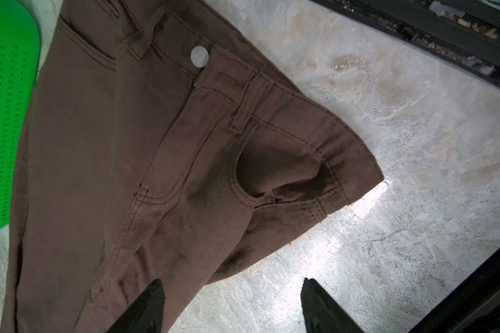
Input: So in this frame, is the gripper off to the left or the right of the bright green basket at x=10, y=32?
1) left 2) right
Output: 2) right
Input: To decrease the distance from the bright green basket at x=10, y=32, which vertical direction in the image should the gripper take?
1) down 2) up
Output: 2) up
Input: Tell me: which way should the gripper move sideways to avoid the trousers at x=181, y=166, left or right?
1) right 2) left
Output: 1) right
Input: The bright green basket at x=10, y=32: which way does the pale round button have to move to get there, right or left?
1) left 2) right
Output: 1) left
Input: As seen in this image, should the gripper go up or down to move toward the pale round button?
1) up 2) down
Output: 1) up
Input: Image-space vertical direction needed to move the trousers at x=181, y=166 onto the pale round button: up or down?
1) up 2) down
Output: 1) up
